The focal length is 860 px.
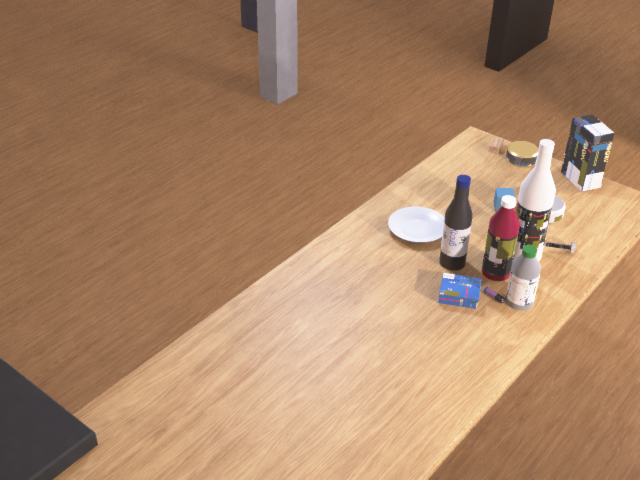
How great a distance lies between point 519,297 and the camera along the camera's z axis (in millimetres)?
1825

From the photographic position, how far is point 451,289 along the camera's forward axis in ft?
6.087

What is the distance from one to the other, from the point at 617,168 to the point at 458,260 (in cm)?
223.5

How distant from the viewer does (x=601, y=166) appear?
2.178 meters

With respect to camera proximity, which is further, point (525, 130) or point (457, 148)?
point (525, 130)

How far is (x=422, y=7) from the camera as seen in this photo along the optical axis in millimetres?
5307

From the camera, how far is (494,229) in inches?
72.78

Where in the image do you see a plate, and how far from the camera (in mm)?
[417,224], 2080 mm

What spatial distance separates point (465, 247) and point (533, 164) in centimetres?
50.1

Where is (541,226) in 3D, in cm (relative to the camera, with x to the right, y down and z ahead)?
(49.1, -3.0, 190.7)

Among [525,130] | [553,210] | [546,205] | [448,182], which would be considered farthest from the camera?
[525,130]

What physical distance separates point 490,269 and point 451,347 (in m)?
0.245

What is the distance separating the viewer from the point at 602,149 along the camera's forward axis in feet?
7.033

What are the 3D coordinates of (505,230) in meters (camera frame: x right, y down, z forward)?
(0.396, -0.020, 1.836)

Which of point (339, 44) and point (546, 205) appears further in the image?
point (339, 44)

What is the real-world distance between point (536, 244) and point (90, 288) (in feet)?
6.029

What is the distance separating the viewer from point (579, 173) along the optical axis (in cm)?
219.8

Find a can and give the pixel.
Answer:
(522, 153)

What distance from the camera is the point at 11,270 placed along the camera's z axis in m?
3.261
